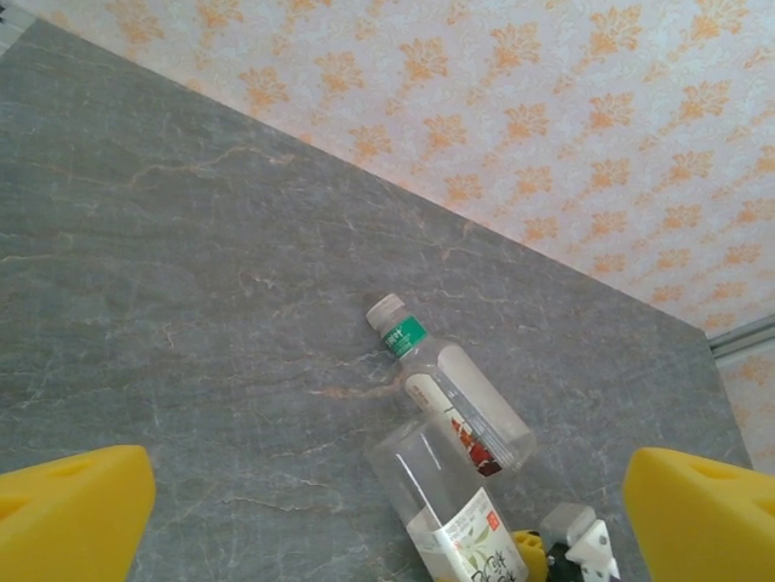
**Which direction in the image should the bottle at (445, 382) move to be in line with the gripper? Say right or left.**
left

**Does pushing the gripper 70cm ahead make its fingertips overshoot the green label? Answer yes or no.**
yes

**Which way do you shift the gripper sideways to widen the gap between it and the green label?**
left

